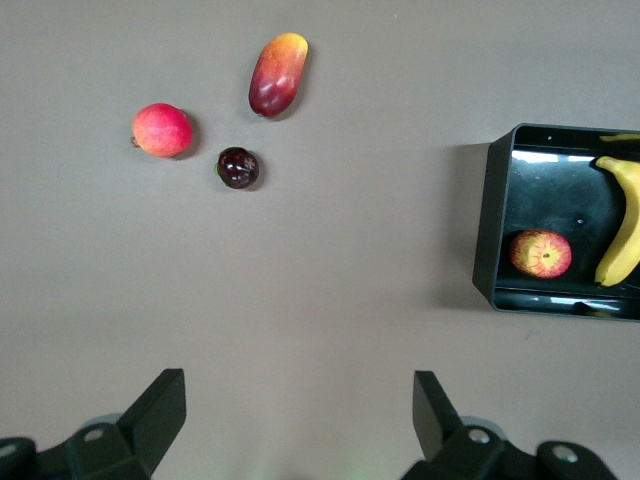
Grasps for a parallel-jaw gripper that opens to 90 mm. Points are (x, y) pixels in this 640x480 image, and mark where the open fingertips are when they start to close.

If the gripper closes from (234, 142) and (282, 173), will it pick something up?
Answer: No

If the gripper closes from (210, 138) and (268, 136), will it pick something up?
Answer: No

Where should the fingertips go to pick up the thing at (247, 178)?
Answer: [[235, 195], [245, 142]]

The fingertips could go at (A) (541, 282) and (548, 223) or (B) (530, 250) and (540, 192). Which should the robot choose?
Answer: A

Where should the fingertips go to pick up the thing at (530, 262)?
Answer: [[525, 280], [547, 223]]

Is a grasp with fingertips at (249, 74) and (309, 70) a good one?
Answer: Yes

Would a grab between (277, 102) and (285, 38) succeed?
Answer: No

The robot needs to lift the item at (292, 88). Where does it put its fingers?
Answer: [[250, 68], [306, 85]]

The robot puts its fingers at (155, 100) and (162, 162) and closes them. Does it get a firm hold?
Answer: Yes

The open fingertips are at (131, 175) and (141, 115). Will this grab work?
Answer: No

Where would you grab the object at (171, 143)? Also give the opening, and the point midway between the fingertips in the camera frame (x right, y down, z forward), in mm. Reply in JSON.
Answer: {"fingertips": [[156, 161], [173, 100]], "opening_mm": 90, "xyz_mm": [-230, -164, 558]}

